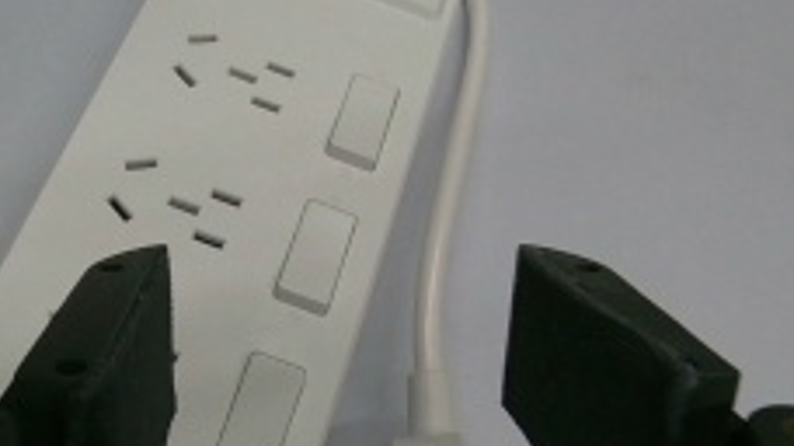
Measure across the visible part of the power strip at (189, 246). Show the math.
Actual span ≈ 8.4 cm
Endpoints: (40, 197), (364, 305)
Span in the image = √((364 - 40)² + (305 - 197)²) = 342 px
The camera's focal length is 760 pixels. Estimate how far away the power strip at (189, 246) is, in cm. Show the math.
Distance from the camera = focal length · actual span / span in the image = 760 · 8.4 / 342 = 18.7 cm
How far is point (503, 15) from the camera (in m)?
0.264
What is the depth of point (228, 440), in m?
0.170
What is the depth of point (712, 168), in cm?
25.6
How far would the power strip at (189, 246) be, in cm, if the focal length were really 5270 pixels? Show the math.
Distance from the camera = focal length · actual span / span in the image = 5270 · 8.4 / 342 = 129.4 cm
